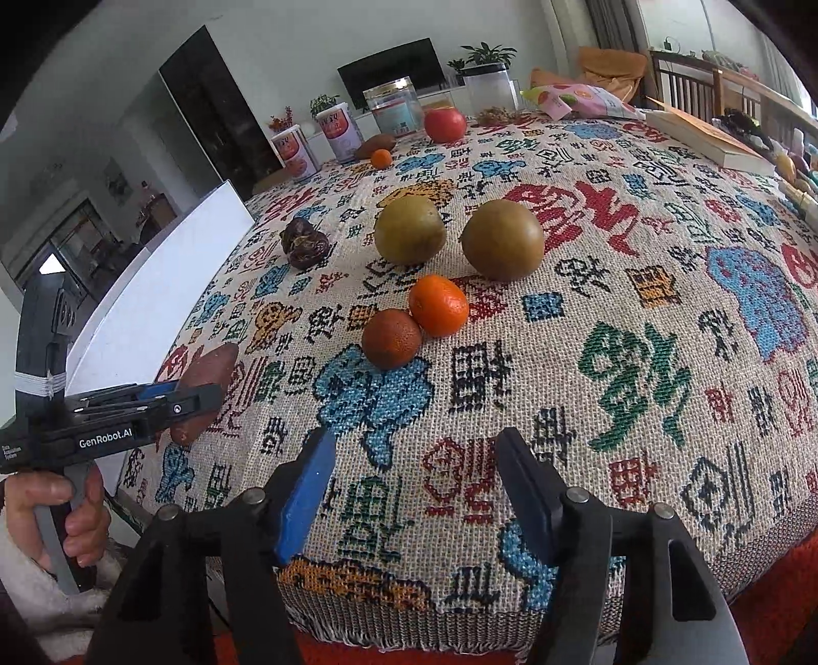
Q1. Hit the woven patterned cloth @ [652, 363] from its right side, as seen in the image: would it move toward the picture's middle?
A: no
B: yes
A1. B

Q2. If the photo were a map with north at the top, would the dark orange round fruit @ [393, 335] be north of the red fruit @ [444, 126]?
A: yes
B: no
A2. B

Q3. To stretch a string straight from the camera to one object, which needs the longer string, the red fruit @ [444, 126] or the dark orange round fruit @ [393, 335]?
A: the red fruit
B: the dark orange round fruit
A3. A

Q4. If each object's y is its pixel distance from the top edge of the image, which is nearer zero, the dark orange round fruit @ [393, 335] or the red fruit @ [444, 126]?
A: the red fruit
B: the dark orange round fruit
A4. A

